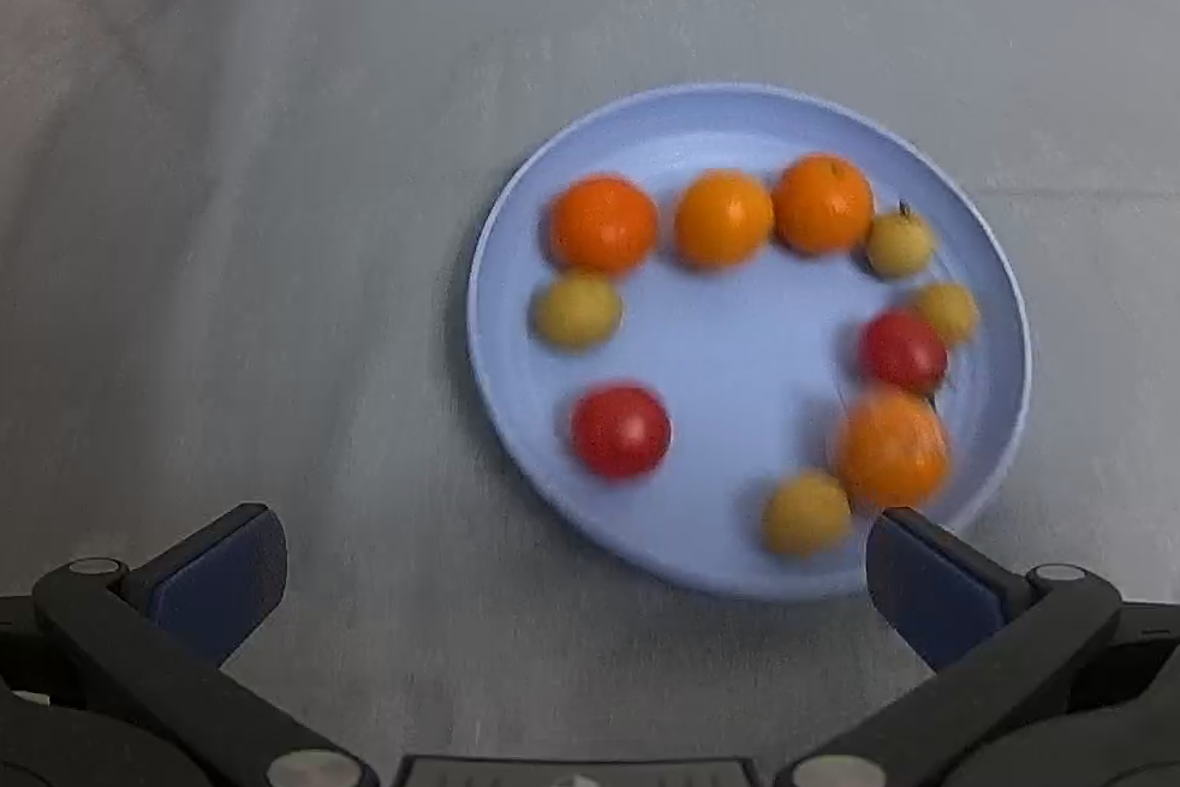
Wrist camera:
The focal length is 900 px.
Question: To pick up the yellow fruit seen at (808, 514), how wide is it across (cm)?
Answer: The yellow fruit seen at (808, 514): about 2.9 centimeters.

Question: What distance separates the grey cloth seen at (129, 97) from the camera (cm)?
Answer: 27.3 centimeters or so.

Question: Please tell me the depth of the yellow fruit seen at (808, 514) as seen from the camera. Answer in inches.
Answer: Approximately 10.3 inches.

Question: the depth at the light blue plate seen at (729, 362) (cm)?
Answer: 30.6 centimeters from the camera.

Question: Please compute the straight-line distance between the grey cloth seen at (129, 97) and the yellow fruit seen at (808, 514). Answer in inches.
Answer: Looks like 10.3 inches.

